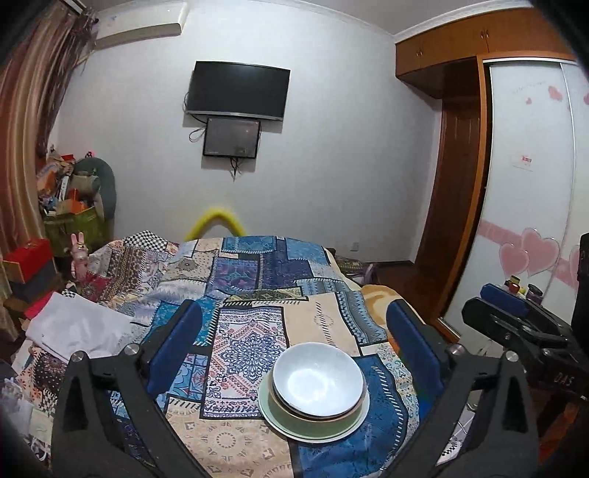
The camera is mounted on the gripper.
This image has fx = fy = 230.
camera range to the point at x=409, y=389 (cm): 35
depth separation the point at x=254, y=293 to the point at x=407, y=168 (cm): 132
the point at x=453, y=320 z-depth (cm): 122
